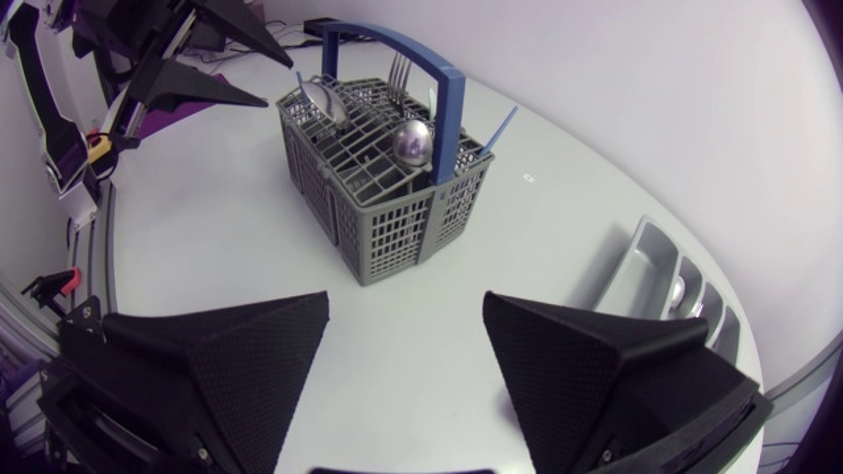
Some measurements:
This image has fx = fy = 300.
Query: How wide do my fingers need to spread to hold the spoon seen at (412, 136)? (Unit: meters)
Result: ~0.028 m.
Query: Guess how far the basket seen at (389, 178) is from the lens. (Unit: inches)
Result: ~8.7 in.
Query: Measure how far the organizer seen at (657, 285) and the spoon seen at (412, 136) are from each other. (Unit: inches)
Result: ~15.7 in.
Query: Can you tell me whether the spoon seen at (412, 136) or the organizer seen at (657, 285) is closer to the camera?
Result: The spoon.
